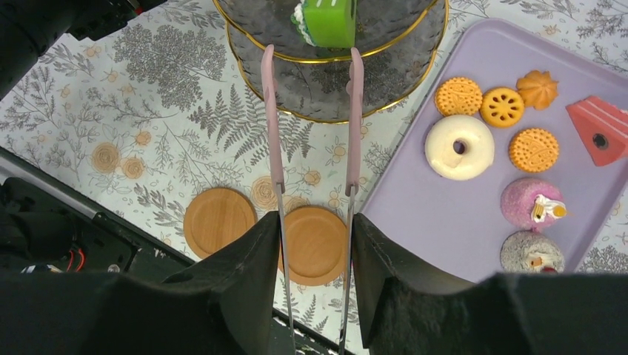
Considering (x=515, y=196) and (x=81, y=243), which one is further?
(x=81, y=243)

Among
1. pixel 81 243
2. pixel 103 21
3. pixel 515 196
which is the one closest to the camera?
pixel 103 21

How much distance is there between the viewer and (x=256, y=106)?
38.6cm

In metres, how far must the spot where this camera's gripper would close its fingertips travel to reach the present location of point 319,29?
0.151

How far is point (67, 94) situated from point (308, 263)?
0.383m

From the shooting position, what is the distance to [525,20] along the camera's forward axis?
14.12 inches

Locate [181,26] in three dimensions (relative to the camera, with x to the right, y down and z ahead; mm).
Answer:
(-171, -197, 403)

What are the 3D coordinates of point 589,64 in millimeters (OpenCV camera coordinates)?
(291, -124, 337)

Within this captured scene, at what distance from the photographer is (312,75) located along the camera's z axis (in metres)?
0.380

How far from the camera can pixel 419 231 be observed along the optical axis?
1.168 ft

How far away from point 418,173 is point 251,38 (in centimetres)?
22.5

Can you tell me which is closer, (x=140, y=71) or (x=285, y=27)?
(x=285, y=27)

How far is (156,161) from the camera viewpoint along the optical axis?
396mm

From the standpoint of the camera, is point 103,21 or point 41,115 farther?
point 41,115

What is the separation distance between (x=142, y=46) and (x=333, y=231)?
0.337 meters

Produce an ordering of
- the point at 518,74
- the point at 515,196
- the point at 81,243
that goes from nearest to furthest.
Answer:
the point at 515,196 → the point at 518,74 → the point at 81,243

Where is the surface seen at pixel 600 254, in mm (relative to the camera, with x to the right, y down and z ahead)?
(301, 78, 336)

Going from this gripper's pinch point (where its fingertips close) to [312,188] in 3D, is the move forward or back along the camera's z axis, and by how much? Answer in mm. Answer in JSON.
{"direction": "forward", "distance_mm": 224}

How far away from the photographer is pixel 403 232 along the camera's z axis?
1.174ft

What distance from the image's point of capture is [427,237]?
0.355 m

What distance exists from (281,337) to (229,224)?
143 mm

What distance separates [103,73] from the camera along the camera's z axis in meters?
0.411

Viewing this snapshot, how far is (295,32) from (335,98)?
129mm

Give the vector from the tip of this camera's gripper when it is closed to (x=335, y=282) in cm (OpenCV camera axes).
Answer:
(2.1, 9.7, 21.5)

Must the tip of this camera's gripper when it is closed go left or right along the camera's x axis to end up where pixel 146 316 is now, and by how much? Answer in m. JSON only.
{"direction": "left", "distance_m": 0.020}

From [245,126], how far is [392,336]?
0.349m

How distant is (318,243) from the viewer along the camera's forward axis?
0.362 meters
